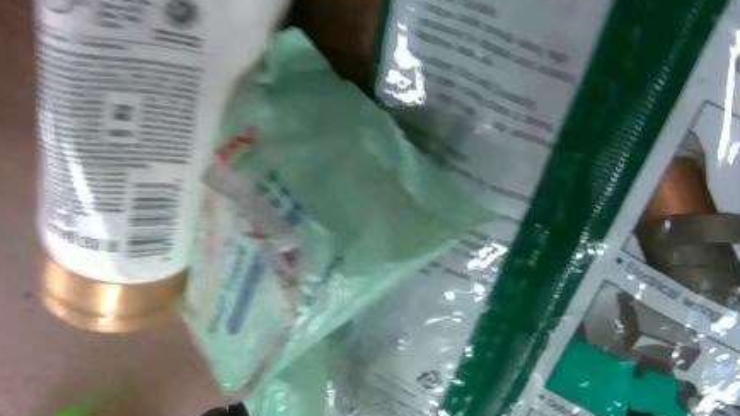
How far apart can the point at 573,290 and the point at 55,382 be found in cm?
30.2

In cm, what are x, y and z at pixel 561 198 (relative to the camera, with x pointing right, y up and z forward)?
(4.6, 0.2, 12.9)

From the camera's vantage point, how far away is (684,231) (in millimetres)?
117

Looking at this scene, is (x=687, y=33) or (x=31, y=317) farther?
(x=31, y=317)

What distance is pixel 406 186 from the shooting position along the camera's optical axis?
13.1cm

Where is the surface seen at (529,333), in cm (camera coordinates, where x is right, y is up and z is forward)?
(4.4, -3.5, 14.7)

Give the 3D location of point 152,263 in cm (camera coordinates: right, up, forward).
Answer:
(-6.7, -1.8, 17.9)

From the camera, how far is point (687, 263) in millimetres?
119

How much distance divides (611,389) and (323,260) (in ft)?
0.28

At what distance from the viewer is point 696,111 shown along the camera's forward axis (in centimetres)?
10.8

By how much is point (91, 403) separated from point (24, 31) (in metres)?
0.20

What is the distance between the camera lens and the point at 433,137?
0.471ft

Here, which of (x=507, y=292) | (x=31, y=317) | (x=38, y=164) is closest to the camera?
(x=507, y=292)

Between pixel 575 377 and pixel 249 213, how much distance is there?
9.7 cm

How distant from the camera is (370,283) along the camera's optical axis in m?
0.13

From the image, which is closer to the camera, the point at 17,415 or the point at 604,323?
the point at 604,323

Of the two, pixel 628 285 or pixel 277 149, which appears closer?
pixel 628 285

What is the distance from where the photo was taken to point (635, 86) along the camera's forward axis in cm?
11.2

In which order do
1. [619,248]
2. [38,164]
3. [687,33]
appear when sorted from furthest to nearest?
[38,164] > [619,248] > [687,33]

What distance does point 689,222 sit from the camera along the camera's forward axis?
0.12 meters

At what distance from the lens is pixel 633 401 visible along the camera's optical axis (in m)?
0.14

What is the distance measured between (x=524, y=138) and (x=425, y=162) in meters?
0.02

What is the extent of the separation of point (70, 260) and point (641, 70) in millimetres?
164
